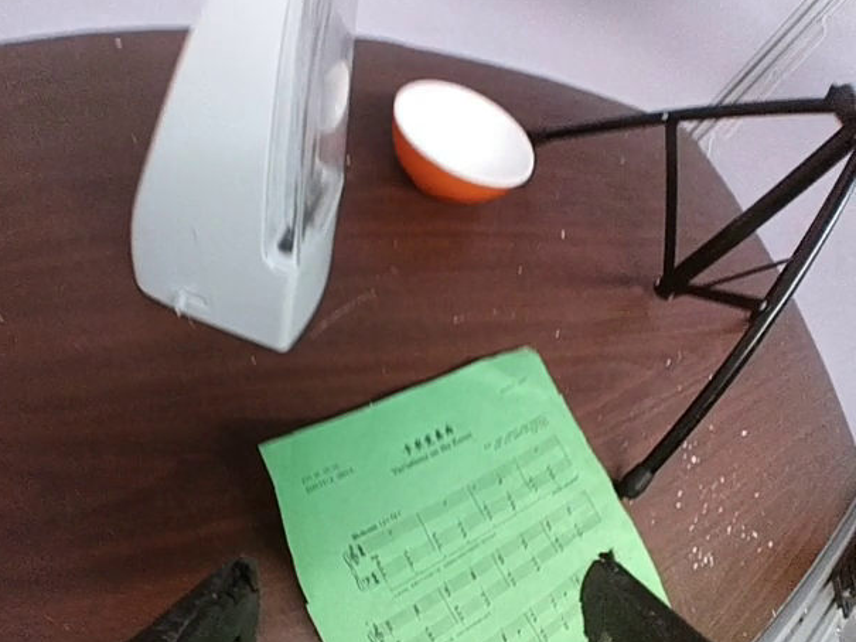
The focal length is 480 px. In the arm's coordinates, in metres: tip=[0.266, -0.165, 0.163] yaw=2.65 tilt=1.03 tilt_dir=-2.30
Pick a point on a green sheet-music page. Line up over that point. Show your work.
Green sheet-music page: pixel (474, 516)
Spot straight below the gripper: (318, 594)
Gap right in the picture ≈ 0.087 m
Gap up in the picture ≈ 0.048 m
Picture right, in the arm's axes = (cos(yaw), sin(yaw)) = (cos(2.65), sin(2.65)) = (-0.882, 0.472)
Picture up, in the arm's axes = (-sin(yaw), cos(yaw)) = (-0.472, -0.882)
Move = gap right · picture right + gap up · picture up = 0.087 · (-0.882, 0.472) + 0.048 · (-0.472, -0.882) = (-0.099, -0.001) m
Goal = tip + move = (0.266, -0.165) + (-0.099, -0.001) = (0.167, -0.166) m
Distance to move = √((-0.099)² + (-0.001)²) = 0.099 m
Already lined up (within 0.02 m)? 0.099 ≥ 0.02, so no
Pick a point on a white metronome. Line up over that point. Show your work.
White metronome: pixel (241, 177)
Spot straight below the gripper: (318, 594)
Gap right in the picture ≈ -0.065 m
Gap up in the picture ≈ 0.143 m
Picture right, in the arm's axes = (cos(yaw), sin(yaw)) = (cos(2.65), sin(2.65)) = (-0.882, 0.472)
Picture up, in the arm's axes = (-sin(yaw), cos(yaw)) = (-0.472, -0.882)
Move = gap right · picture right + gap up · picture up = -0.065 · (-0.882, 0.472) + 0.143 · (-0.472, -0.882) = (-0.010, -0.157) m
Goal = tip + move = (0.266, -0.165) + (-0.010, -0.157) = (0.256, -0.322) m
Distance to move = √((-0.010)² + (-0.157)²) = 0.157 m
Already lined up (within 0.02 m)? 0.157 ≥ 0.02, so no
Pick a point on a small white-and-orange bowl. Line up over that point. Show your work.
Small white-and-orange bowl: pixel (463, 140)
Spot straight below the gripper: (318, 594)
Gap right in the picture ≈ 0.076 m
Gap up in the picture ≈ 0.340 m
Picture right, in the arm's axes = (cos(yaw), sin(yaw)) = (cos(2.65), sin(2.65)) = (-0.882, 0.472)
Picture up, in the arm's axes = (-sin(yaw), cos(yaw)) = (-0.472, -0.882)
Move = gap right · picture right + gap up · picture up = 0.076 · (-0.882, 0.472) + 0.340 · (-0.472, -0.882) = (-0.228, -0.264) m
Goal = tip + move = (0.266, -0.165) + (-0.228, -0.264) = (0.038, -0.429) m
Distance to move = √((-0.228)² + (-0.264)²) = 0.349 m
Already lined up (within 0.02 m)? 0.349 ≥ 0.02, so no
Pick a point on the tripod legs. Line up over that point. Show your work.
Tripod legs: pixel (726, 297)
Spot straight below the gripper: (318, 594)
Gap right in the picture ≈ 0.259 m
Gap up in the picture ≈ 0.184 m
Picture right, in the arm's axes = (cos(yaw), sin(yaw)) = (cos(2.65), sin(2.65)) = (-0.882, 0.472)
Picture up, in the arm's axes = (-sin(yaw), cos(yaw)) = (-0.472, -0.882)
Move = gap right · picture right + gap up · picture up = 0.259 · (-0.882, 0.472) + 0.184 · (-0.472, -0.882) = (-0.315, -0.040) m
Goal = tip + move = (0.266, -0.165) + (-0.315, -0.040) = (-0.049, -0.205) m
Distance to move = √((-0.315)² + (-0.040)²) = 0.318 m
Already lined up (within 0.02 m)? 0.318 ≥ 0.02, so no
